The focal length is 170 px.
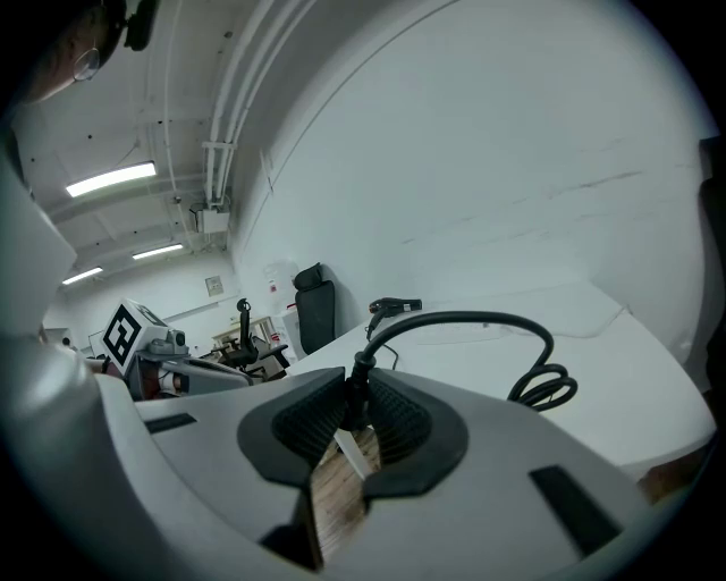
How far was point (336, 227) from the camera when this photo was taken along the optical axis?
3.465 feet

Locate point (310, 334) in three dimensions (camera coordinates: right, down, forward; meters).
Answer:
(-0.383, 0.356, 1.238)

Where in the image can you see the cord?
[477, 320]

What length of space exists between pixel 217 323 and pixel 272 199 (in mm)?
3876

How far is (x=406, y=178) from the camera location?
0.67m

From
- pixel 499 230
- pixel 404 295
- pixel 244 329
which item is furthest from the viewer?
pixel 244 329

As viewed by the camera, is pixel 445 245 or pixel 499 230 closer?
pixel 499 230

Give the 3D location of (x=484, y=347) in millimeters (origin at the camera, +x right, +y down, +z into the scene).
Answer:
(273, 135, 320)

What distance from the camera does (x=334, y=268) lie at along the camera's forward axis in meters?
1.17

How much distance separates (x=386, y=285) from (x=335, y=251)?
0.44m

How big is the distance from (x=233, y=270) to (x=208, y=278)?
0.72 metres

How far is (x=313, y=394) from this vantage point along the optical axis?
0.08 meters

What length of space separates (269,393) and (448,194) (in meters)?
0.76

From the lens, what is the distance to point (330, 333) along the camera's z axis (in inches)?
42.74

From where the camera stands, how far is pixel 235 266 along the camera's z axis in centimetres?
401.4

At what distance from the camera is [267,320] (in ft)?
9.04

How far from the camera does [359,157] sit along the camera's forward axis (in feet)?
2.62

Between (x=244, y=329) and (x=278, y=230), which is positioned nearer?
(x=278, y=230)
